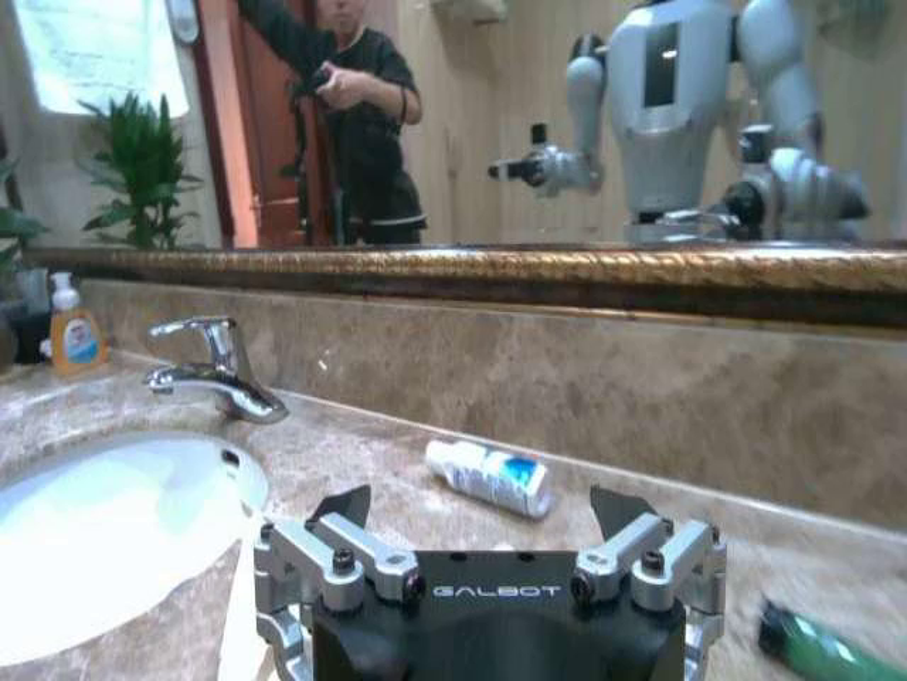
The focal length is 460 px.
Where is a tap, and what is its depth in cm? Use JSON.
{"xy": [213, 369], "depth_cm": 66.1}
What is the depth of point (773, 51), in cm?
100.2
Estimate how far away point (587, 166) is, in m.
1.375
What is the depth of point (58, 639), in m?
0.416
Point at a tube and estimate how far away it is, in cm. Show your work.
Pixel: (489, 474)
Endpoints: (426, 451), (550, 495)
Apparent size = √((550 − 426)² + (495 − 451)²) = 132 px
Actual size ≈ 14.1 cm
Depth = focal length × actual size ÷ apparent size = 460 × 14.1 ÷ 132 = 49.1 cm
